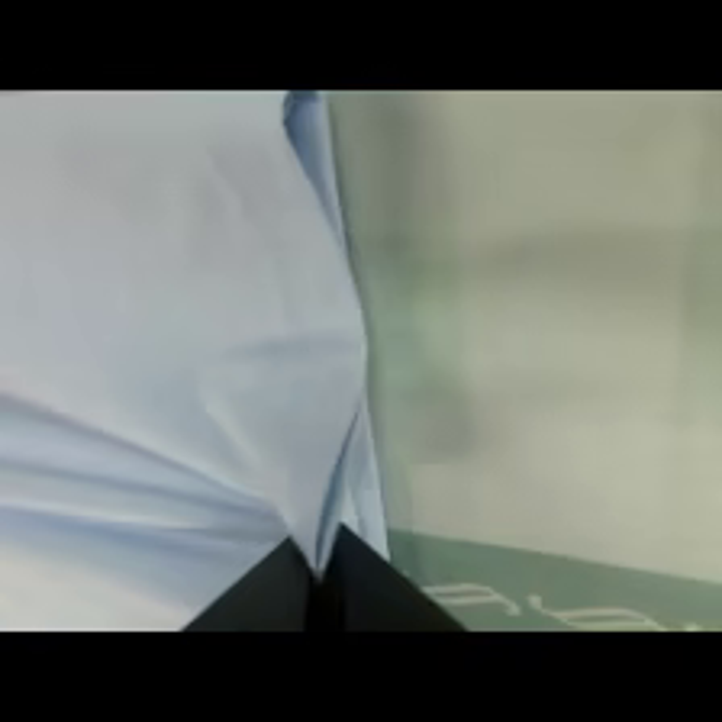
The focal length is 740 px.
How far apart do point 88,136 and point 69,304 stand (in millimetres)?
50

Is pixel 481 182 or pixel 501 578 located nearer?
pixel 481 182

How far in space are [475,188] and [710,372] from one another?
0.062 meters

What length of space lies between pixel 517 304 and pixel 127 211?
0.098 metres

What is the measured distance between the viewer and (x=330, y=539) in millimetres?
182

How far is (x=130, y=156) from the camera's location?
0.175 meters

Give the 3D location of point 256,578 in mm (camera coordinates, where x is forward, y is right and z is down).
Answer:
(154, -12, 37)

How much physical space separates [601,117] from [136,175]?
10.4 cm

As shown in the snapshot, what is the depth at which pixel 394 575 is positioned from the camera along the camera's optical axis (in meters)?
0.157

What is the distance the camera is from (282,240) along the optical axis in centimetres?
17.3

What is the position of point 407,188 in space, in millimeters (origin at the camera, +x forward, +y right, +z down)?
(153, 20, -44)

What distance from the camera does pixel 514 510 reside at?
193 mm

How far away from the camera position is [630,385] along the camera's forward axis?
16.1cm

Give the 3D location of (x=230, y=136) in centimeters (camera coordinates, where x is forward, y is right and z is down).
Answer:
(16.3, -1.8, -5.8)

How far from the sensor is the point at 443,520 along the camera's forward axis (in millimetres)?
204

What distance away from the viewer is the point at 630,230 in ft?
0.468

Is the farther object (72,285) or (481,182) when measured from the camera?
(72,285)

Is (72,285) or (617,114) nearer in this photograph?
(617,114)

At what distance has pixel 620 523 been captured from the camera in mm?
183

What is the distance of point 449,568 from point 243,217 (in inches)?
4.44
